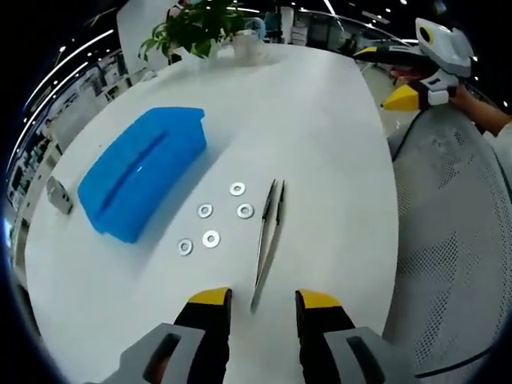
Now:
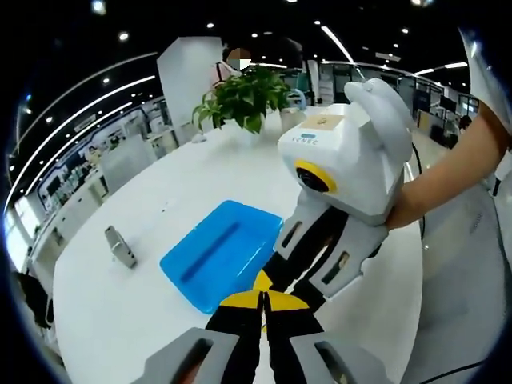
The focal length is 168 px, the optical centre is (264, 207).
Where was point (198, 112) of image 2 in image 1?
[145, 45]
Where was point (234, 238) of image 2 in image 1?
[158, 150]
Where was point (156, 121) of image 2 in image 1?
[111, 72]
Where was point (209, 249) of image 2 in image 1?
[131, 166]
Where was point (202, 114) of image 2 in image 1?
[149, 45]
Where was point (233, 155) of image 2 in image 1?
[179, 81]
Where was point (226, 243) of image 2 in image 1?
[150, 156]
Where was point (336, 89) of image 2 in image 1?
[310, 36]
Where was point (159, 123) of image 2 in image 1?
[114, 74]
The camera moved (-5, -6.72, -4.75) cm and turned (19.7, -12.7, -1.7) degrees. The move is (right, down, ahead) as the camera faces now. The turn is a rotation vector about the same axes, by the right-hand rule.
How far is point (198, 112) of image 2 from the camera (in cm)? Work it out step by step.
Same point in image 1: (145, 45)
Lens distortion: too large to triangulate
Depth ≈ 55.3 cm
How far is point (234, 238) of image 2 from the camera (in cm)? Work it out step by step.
Same point in image 1: (158, 150)
Lens distortion: too large to triangulate
Depth ≈ 29.8 cm
